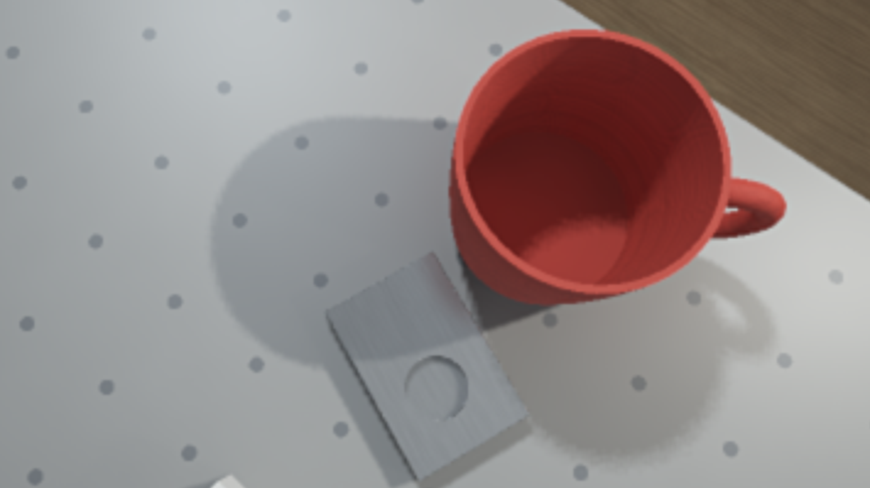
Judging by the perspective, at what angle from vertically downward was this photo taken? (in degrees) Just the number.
13
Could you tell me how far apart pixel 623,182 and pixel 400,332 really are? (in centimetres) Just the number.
11
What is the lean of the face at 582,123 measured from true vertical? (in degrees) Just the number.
7
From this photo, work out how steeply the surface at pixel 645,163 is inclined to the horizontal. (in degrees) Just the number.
84
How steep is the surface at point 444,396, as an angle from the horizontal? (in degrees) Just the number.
0
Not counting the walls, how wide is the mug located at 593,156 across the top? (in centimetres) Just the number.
8
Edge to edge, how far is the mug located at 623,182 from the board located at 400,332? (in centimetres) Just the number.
1
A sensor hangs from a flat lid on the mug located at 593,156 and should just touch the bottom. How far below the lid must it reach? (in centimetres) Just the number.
7
